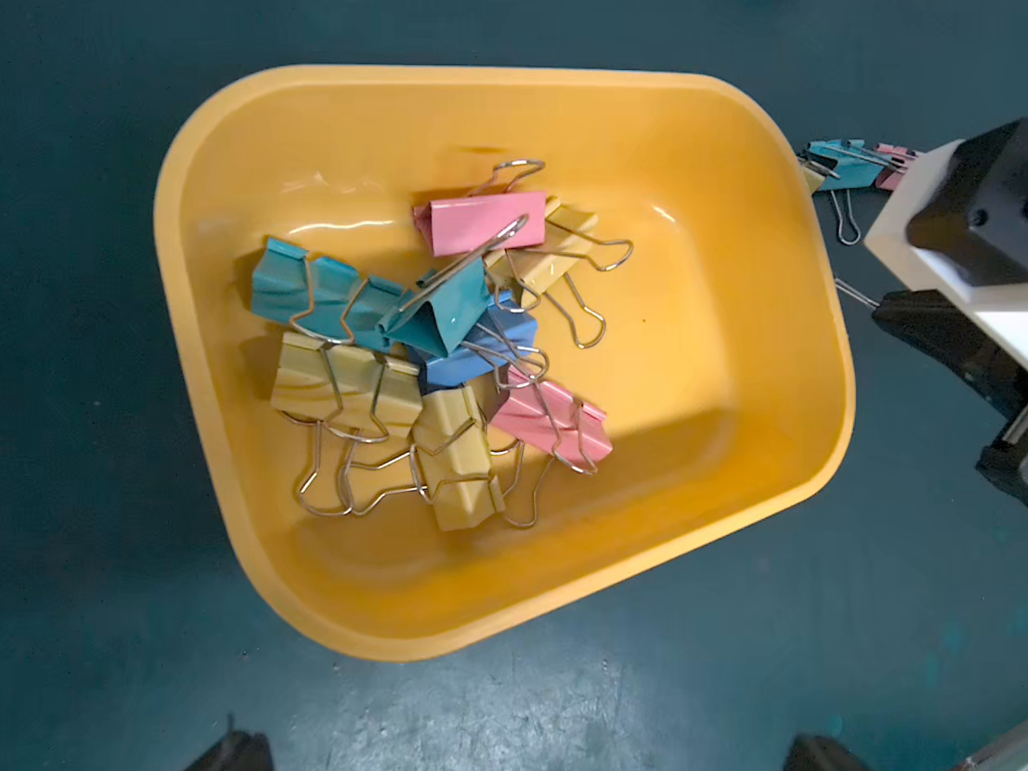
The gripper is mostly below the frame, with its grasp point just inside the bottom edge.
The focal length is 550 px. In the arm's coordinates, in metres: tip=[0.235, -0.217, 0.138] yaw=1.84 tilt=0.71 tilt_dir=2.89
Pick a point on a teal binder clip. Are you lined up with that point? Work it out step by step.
Teal binder clip: pixel (312, 292)
Spot straight below the gripper: (401, 642)
Offset right in the image ≈ -0.039 m
Offset up in the image ≈ 0.119 m
Image right, in the arm's axes = (cos(yaw), sin(yaw)) = (cos(1.84), sin(1.84)) = (-0.266, 0.964)
Image up, in the arm's axes = (-sin(yaw), cos(yaw)) = (-0.964, -0.266)
Move = offset right × image right + offset up × image up = -0.039 × (-0.266, 0.964) + 0.119 × (-0.964, -0.266) = (-0.104, -0.069) m
Goal = tip + move = (0.235, -0.217) + (-0.104, -0.069) = (0.131, -0.286) m
Distance to move = √((-0.104)² + (-0.069)²) = 0.125 m
Lined up (within 0.02 m)? 0.125 ≥ 0.02, so no
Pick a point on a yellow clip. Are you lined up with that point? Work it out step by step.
Yellow clip: pixel (464, 491)
Spot straight below the gripper: (401, 642)
Offset right in the image ≈ 0.019 m
Offset up in the image ≈ 0.054 m
Image right, in the arm's axes = (cos(yaw), sin(yaw)) = (cos(1.84), sin(1.84)) = (-0.266, 0.964)
Image up, in the arm's axes = (-sin(yaw), cos(yaw)) = (-0.964, -0.266)
Move = offset right × image right + offset up × image up = 0.019 × (-0.266, 0.964) + 0.054 × (-0.964, -0.266) = (-0.057, 0.004) m
Goal = tip + move = (0.235, -0.217) + (-0.057, 0.004) = (0.178, -0.213) m
Distance to move = √((-0.057)² + 0.004²) = 0.057 m
Lined up (within 0.02 m)? 0.057 ≥ 0.02, so no
